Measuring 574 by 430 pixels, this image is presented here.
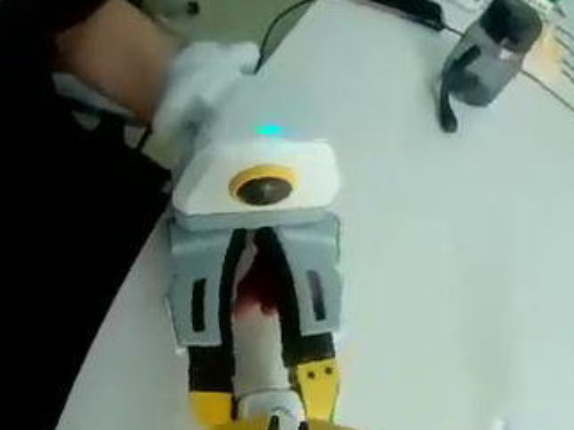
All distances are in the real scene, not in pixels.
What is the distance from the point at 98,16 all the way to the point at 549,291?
0.496 metres

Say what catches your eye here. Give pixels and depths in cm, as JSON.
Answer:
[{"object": "white table", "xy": [573, 263], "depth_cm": 32.4}, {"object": "bottle", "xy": [257, 320], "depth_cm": 24.2}]

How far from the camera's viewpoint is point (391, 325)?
0.861 ft

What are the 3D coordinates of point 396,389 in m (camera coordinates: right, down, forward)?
(0.078, 0.124, 0.242)

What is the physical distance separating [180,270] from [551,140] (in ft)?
1.569

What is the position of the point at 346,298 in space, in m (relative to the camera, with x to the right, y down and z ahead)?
(0.043, 0.060, 0.266)

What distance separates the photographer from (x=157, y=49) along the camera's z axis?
29.2 centimetres

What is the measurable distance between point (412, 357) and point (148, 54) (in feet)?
1.063

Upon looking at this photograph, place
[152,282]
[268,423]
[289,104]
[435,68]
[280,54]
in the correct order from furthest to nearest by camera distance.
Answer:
[435,68], [280,54], [152,282], [289,104], [268,423]

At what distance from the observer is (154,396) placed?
20.7 centimetres

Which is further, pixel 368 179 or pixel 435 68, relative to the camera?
pixel 435 68

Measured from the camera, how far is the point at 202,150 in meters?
0.141

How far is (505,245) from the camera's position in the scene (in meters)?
0.314

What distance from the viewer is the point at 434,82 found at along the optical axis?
392 mm

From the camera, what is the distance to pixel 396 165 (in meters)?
0.327

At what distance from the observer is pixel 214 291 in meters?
0.177

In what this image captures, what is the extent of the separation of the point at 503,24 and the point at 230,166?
324mm

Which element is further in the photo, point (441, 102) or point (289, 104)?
point (441, 102)
